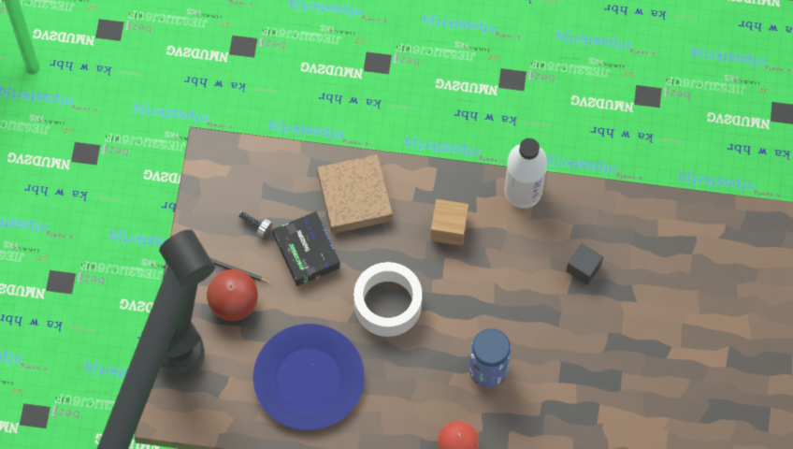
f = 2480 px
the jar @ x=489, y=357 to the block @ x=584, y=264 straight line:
0.24 m
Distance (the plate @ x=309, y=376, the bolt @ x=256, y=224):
0.25 m
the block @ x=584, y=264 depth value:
3.76 m
